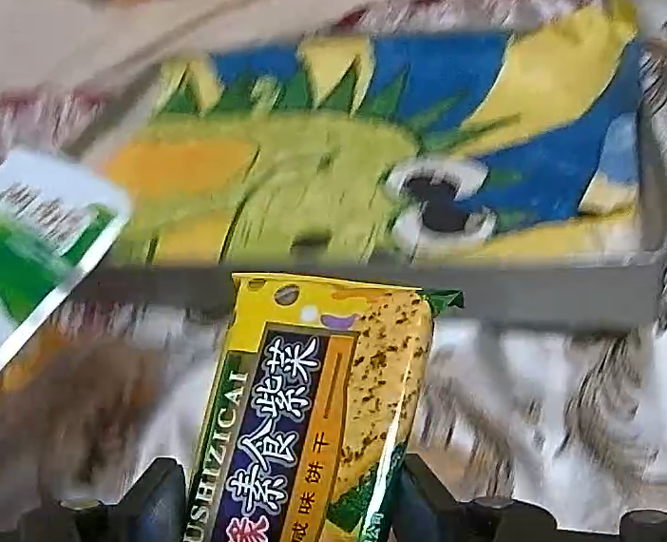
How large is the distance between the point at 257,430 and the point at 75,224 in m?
0.089

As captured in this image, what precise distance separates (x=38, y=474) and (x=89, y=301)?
0.136 metres

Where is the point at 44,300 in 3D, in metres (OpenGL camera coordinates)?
(-0.075, -0.007, -0.173)

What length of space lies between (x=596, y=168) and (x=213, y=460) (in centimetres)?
29.3

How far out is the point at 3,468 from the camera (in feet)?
0.751

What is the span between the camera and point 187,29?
22.22 inches

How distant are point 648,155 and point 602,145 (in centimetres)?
4.4

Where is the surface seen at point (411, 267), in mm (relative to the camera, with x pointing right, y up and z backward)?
(32, 1, -291)

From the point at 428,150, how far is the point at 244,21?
23.9 cm

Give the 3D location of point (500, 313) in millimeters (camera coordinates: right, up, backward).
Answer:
(69, -17, -289)

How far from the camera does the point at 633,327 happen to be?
29.8 cm

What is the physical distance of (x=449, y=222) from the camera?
354 mm

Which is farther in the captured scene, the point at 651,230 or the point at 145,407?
the point at 651,230

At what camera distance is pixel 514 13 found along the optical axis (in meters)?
0.516

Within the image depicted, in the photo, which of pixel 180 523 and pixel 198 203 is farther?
pixel 198 203

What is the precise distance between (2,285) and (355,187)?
253mm

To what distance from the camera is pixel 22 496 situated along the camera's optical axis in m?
0.226

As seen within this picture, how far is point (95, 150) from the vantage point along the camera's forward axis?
47.8 cm

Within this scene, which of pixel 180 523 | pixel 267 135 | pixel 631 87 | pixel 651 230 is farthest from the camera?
pixel 267 135

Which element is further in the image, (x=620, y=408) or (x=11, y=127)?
(x=11, y=127)

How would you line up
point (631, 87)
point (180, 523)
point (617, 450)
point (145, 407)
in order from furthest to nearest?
point (631, 87)
point (145, 407)
point (617, 450)
point (180, 523)

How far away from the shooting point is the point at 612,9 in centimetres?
43.3

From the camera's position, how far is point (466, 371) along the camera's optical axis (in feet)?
0.916
